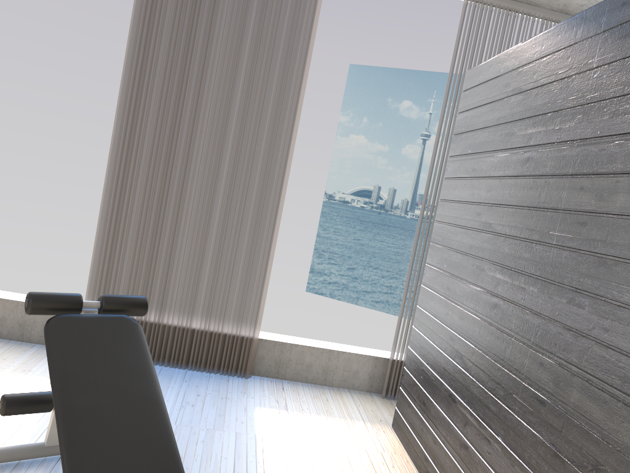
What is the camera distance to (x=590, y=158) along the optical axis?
1.83m

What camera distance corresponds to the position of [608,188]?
67.5 inches

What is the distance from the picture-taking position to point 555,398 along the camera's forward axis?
5.85 ft

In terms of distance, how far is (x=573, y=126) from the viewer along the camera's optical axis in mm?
1968

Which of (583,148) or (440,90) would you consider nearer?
(583,148)

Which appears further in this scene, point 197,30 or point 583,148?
point 197,30

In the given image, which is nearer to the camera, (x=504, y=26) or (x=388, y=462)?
(x=388, y=462)

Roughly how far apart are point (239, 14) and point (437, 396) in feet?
8.31

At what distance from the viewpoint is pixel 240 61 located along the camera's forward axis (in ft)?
11.3

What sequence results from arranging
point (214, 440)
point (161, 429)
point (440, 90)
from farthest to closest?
point (440, 90), point (214, 440), point (161, 429)

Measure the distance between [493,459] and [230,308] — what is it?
199 cm

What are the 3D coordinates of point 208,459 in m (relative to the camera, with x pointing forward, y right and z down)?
(2.50, -0.49, 1.02)

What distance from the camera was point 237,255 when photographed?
354cm

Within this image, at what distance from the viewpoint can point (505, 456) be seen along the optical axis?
201 centimetres

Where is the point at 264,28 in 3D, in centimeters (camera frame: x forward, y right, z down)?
(342, -32, -130)

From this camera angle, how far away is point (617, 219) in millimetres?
1647

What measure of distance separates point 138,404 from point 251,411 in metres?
1.40

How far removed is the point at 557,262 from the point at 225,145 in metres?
2.21

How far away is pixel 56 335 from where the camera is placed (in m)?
1.87

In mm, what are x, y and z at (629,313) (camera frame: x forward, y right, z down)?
(1529, 880, 215)

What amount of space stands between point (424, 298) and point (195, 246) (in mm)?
1475

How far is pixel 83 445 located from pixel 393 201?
3210 centimetres

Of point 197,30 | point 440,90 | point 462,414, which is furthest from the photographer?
point 440,90
